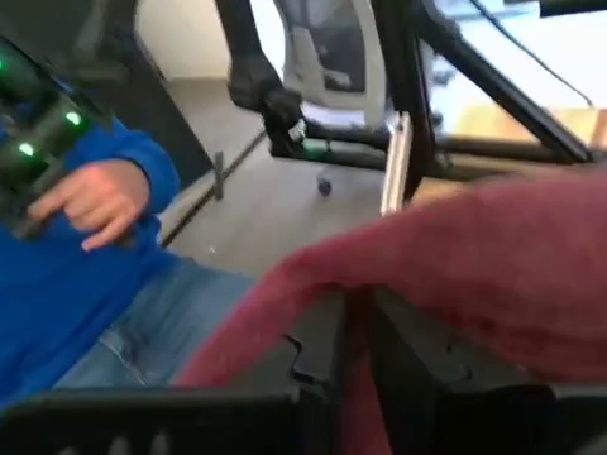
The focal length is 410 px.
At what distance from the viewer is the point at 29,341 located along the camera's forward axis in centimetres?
61.0

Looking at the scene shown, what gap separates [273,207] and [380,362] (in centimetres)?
200.1

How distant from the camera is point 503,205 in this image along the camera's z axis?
0.105 meters

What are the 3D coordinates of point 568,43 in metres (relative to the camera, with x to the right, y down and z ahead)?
(0.444, -0.308, 0.665)

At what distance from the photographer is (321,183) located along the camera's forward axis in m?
2.022

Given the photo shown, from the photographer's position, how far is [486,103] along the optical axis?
607 mm

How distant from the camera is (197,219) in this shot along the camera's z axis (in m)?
2.260

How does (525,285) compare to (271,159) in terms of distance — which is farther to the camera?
(271,159)

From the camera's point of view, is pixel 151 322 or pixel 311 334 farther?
pixel 151 322

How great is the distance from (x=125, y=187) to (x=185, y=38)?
127.02 inches

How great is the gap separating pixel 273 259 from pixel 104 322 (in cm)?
119.1

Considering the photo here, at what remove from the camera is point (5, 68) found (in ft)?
1.277

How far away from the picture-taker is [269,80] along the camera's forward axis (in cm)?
61.2

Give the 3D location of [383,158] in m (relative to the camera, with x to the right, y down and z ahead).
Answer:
(0.122, -0.104, 0.616)

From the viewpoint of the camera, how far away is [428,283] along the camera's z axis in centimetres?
10.4

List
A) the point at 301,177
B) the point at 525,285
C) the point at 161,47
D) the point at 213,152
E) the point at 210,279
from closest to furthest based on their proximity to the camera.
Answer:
the point at 525,285, the point at 210,279, the point at 301,177, the point at 213,152, the point at 161,47

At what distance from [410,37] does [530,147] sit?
0.728 feet

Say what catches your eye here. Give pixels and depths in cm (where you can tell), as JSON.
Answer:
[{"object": "maroon cloth", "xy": [345, 263], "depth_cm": 10.4}, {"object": "blue sleeve", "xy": [154, 167]}]
